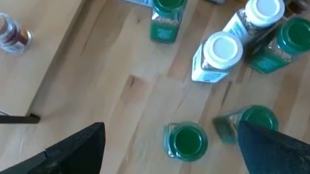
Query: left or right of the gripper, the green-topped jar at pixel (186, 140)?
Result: right
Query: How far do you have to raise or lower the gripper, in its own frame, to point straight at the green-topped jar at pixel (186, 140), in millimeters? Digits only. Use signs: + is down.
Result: 88
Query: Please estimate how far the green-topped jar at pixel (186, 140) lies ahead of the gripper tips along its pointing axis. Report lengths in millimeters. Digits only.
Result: 133
